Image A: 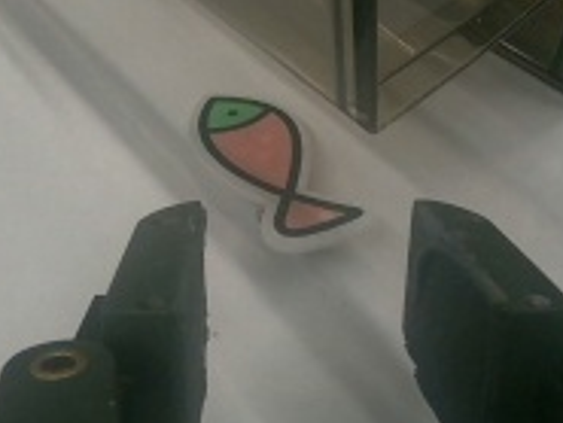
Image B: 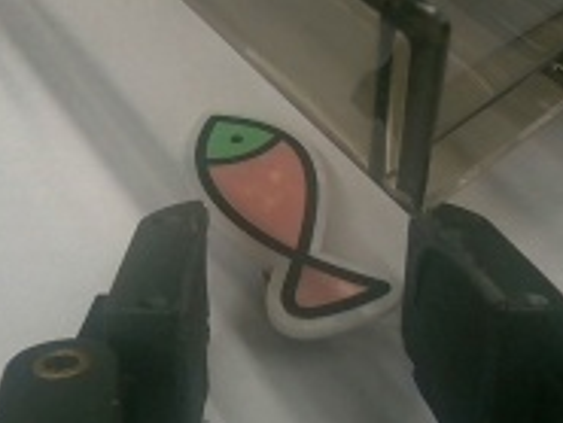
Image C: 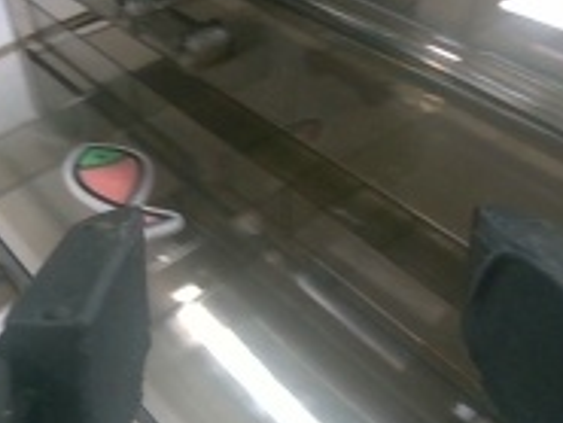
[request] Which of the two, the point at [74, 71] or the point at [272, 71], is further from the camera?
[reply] the point at [74, 71]
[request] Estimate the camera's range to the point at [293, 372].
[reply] ~177 mm
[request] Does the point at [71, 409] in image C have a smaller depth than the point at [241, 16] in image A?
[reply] yes
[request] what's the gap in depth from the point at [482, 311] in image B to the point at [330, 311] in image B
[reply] ~25 mm
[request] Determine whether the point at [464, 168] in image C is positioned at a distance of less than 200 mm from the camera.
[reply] yes
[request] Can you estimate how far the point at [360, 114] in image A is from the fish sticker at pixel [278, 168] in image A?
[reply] ~38 mm
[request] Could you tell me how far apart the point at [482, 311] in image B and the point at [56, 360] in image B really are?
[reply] ~47 mm
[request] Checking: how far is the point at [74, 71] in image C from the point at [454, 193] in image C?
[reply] ~158 mm
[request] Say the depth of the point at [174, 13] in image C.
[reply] ~161 mm
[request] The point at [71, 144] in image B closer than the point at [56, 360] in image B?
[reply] no
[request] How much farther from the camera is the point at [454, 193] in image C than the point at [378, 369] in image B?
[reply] 21 mm
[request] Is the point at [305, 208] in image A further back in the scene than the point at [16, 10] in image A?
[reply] no
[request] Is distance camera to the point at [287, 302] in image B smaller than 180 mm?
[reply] yes
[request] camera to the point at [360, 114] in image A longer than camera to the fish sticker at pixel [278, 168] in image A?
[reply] no
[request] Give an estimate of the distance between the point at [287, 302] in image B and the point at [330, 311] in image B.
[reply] ~7 mm
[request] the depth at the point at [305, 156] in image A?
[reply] ~140 mm
